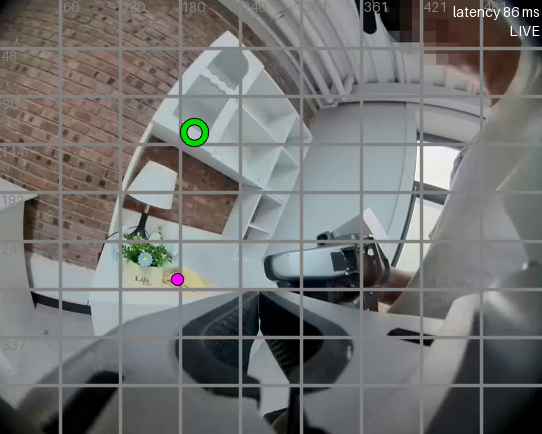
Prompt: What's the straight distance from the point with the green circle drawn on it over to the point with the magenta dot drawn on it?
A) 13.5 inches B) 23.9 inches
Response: B

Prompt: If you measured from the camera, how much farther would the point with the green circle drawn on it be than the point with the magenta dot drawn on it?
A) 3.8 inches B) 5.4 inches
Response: B

